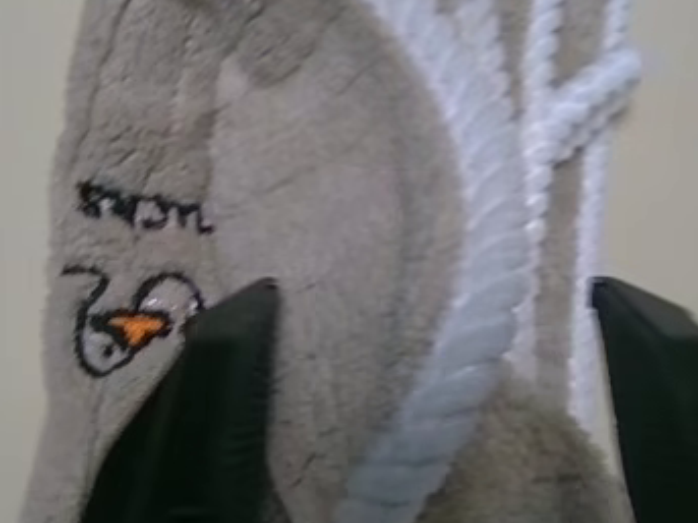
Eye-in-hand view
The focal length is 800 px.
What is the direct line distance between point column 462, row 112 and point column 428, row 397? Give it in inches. 1.8 in
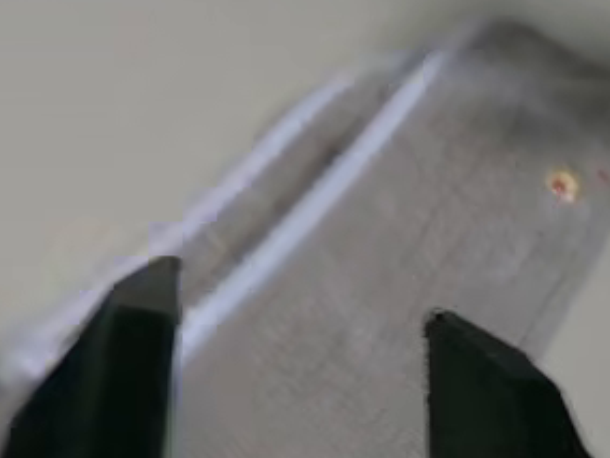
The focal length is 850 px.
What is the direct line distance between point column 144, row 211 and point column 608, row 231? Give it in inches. 8.2 in
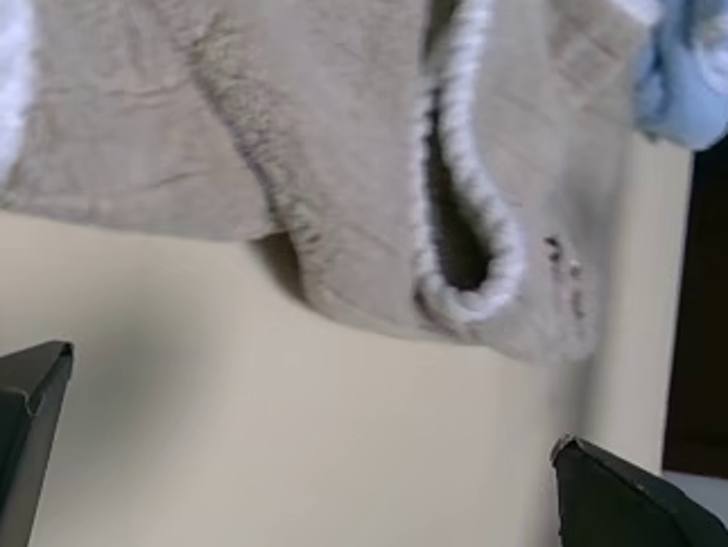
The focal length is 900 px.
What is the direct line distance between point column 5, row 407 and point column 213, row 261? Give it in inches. 4.3 in
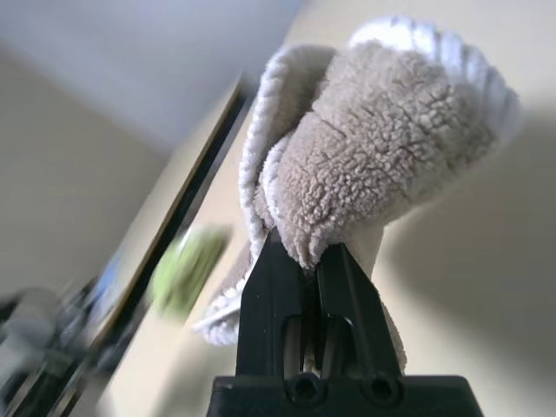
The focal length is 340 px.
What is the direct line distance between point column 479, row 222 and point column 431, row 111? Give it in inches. 7.4 in
